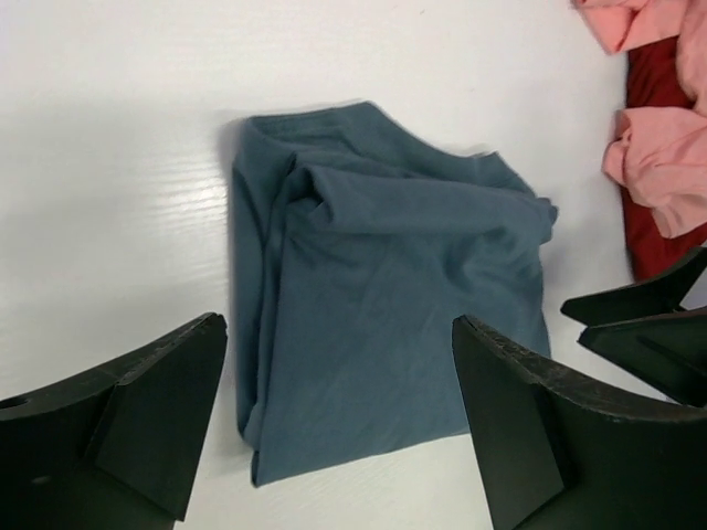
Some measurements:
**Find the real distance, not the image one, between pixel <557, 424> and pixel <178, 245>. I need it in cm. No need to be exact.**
roughly 19 cm

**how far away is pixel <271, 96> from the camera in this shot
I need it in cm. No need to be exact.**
roughly 23 cm

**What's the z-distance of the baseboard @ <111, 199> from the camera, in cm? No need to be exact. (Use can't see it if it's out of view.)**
can't see it

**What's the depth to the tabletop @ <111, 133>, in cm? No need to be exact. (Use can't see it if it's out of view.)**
roughly 19 cm

